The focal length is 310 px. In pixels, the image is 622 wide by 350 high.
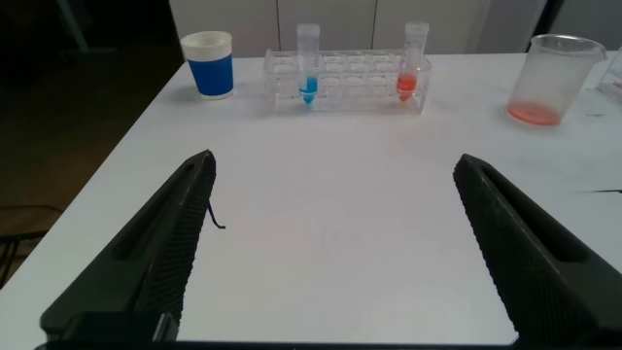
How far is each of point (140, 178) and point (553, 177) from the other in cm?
48.7

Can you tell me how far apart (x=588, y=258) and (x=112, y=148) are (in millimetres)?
2077

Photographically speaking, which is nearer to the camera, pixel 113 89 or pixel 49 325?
pixel 49 325

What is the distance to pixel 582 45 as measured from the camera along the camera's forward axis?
40.8 centimetres

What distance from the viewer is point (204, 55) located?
1.543 ft

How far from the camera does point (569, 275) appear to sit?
67mm

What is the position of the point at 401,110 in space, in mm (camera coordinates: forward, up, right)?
(481, 97, 148)

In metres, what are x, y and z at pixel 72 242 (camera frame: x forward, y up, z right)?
(0.308, -0.068, -0.230)

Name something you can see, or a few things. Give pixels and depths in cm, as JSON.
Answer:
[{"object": "blue tube", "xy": [308, 66], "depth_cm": 44.7}]

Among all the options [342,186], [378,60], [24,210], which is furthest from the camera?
[24,210]

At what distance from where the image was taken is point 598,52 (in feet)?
1.270

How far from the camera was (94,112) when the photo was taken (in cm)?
210.6

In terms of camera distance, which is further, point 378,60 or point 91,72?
point 91,72

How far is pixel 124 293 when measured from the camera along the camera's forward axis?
0.066 m

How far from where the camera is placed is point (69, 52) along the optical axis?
2956 millimetres

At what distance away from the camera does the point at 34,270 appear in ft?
0.934

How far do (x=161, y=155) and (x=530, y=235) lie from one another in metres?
0.415

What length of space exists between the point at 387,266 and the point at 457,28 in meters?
1.087
